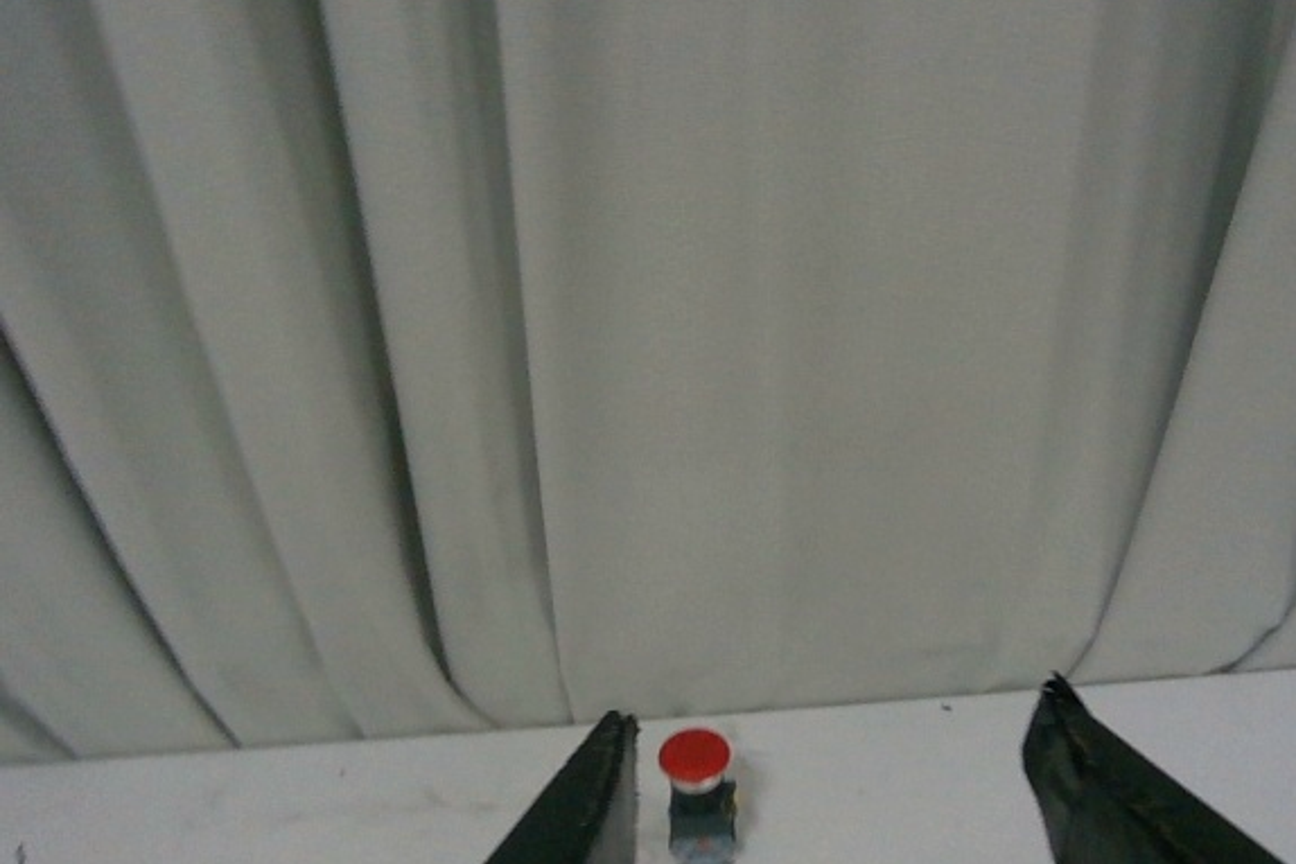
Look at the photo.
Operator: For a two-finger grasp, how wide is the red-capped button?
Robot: 1.3 inches
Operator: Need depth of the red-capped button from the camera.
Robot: 17.2 inches
